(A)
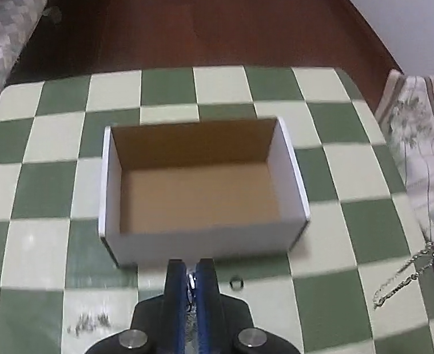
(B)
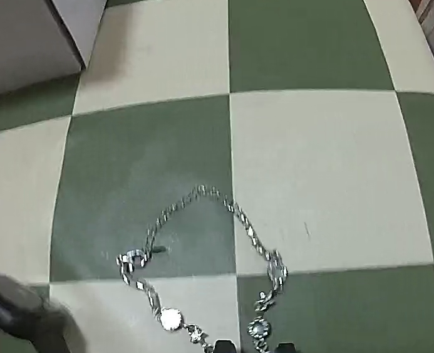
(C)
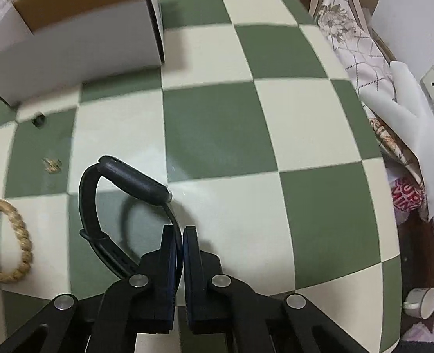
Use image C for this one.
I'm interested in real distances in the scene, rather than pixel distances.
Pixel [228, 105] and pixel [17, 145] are 197 mm apart.
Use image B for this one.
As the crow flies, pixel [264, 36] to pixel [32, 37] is 114 mm.
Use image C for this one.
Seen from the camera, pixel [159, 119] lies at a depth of 178 mm.
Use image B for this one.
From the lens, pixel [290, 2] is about 200 mm away.
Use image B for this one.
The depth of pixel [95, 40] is 205 mm.
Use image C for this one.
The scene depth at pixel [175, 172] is 164 mm.
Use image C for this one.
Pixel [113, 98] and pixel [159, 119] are 49 mm apart.
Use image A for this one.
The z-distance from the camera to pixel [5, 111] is 447 mm.
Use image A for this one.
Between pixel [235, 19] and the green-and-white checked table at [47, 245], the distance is 1360 mm.
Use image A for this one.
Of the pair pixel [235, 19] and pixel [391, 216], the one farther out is pixel [235, 19].
